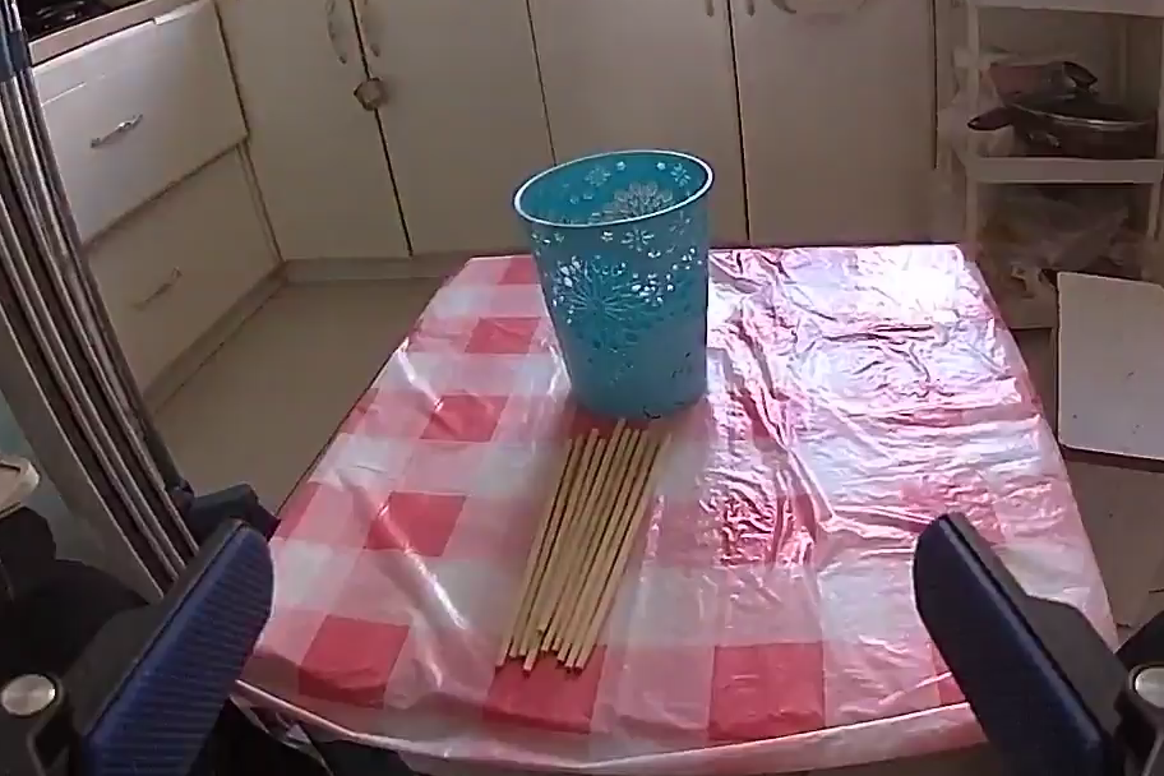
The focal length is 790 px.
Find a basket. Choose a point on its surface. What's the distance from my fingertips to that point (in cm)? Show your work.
Where the fingertips would meet: pixel (598, 524), depth ~ 12.9 cm
Basket: pixel (631, 355), depth ~ 51.1 cm
Ahead = object depth - fingertip depth = 51.1 - 12.9 = 38.2 cm
Right of the fingertips ~ 2.4 cm
Down from the fingertips ~ -0.6 cm
Total distance = sqrt(ahead**2 + right**2 + down**2) = sqrt(38.2**2 + 2.4**2 + (-0.6)**2) = 38.3 cm
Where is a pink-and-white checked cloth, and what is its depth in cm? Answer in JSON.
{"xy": [872, 401], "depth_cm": 51.6}
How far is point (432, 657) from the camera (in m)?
0.377
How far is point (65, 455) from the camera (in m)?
0.538
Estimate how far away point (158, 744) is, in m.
0.072
